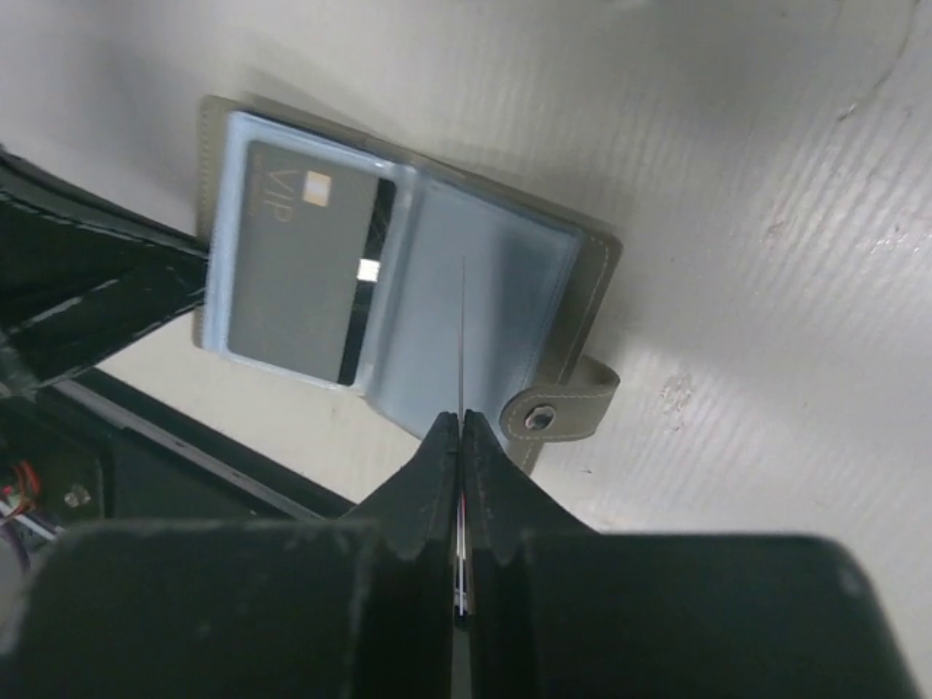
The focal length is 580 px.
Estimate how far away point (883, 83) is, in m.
0.15
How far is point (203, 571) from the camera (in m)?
0.03
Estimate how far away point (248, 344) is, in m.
0.24
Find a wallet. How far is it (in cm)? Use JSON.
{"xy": [380, 273], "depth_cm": 21.5}
